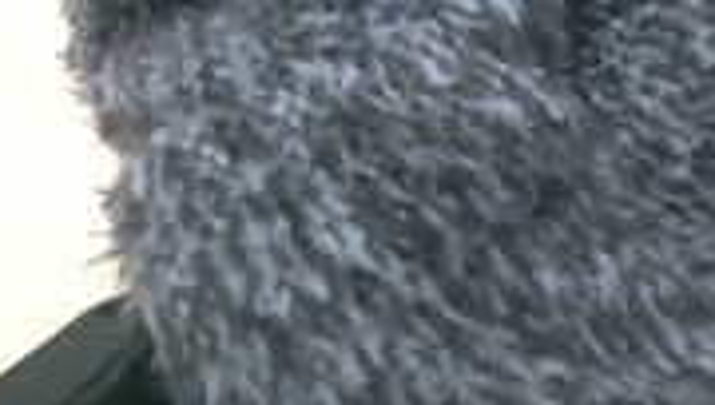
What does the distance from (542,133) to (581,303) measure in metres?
0.02

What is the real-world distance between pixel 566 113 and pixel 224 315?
36 millimetres

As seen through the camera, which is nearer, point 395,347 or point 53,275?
point 395,347

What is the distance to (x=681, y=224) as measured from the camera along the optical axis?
0.08 metres

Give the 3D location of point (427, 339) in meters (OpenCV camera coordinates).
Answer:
(0.006, 0.012, 0.073)

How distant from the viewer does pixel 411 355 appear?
0.239 ft

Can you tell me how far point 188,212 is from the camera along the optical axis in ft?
0.27

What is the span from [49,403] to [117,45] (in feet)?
0.14

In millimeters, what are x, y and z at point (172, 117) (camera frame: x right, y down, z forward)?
(-16, -8, 86)

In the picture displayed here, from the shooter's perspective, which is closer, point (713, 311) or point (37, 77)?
point (713, 311)

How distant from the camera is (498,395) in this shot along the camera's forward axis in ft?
0.23

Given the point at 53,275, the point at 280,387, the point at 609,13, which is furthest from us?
the point at 53,275

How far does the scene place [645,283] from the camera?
0.08 metres

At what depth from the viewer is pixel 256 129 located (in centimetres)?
8.3

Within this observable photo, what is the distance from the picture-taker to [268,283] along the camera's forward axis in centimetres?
7.6

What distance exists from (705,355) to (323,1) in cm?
5.1

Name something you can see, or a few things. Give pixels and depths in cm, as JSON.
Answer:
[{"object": "cloth", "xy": [581, 236], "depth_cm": 7.8}]

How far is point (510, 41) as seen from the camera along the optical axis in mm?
83
